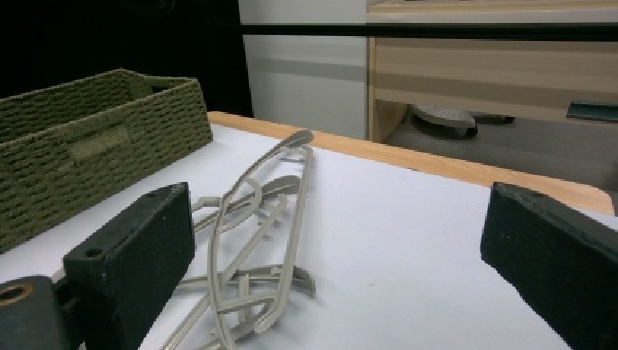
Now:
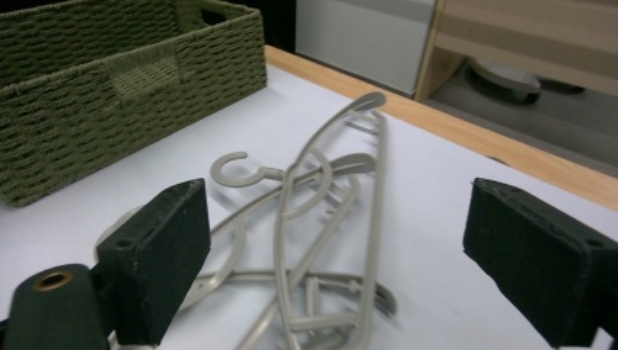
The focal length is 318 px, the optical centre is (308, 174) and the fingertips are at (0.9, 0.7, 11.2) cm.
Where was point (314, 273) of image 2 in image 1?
[243, 270]
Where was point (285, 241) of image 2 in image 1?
[218, 250]
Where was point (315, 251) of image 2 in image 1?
[244, 254]
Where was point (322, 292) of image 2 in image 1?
[254, 287]
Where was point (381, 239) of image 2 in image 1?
[305, 239]
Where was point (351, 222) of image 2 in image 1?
[281, 231]
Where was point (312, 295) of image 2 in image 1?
[243, 289]
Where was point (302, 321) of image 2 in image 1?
[228, 303]
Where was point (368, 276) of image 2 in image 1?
[287, 261]
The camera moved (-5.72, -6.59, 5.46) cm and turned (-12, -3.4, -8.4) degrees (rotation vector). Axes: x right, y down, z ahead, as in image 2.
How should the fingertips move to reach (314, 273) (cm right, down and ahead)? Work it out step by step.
Match in image 1: (243, 270)
Lens distortion: small
With the camera's turn undone = (243, 270) rotated by (12, 3.4, 8.4) degrees = (257, 192)
Parallax in y = 192 - 273 = -81 px
Pixels from centre = 192 - 174 = 18 px
Depth = (focal length * move down - pixels from centre * move ahead) / parallax = (318 * (-6.59) - 18 * 5.46) / (-81) = (-2095.62 - 98.28) / (-81) = -2193.9 / (-81) = 27.1 cm
Right of the camera = (x - centre x) * depth / focal length = (314 - 308) * 27.1 / 318 = 0.5 cm
Down from the camera = (y - centre y) * depth / focal length = (273 - 174) * 27.1 / 318 = 8.4 cm
Offset = (right, down, depth) - fingertips = (0.5, 8.4, 27.1) - (0.9, 0.7, 11.2) = (-0.4, 7.7, 15.9) cm
If I closed now, would that point be between the fingertips? no
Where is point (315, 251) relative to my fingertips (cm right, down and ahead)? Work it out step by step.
Match in image 1: (244, 254)
Lens distortion: small
With the camera's turn undone = (244, 254) rotated by (12, 3.4, 8.4) degrees = (259, 177)
Parallax in y = 177 - 251 = -74 px
Pixels from centre = 177 - 174 = 3 px
Depth = (focal length * move down - pixels from centre * move ahead) / parallax = (318 * (-6.59) - 3 * 5.46) / (-74) = (-2095.62 - 16.38) / (-74) = -2112 / (-74) = 28.5 cm
Right of the camera = (x - centre x) * depth / focal length = (315 - 308) * 28.5 / 318 = 0.6 cm
Down from the camera = (y - centre y) * depth / focal length = (251 - 174) * 28.5 / 318 = 6.9 cm
Offset = (right, down, depth) - fingertips = (0.6, 6.9, 28.5) - (0.9, 0.7, 11.2) = (-0.3, 6.2, 17.3) cm
If I closed now, would that point be between the fingertips? no
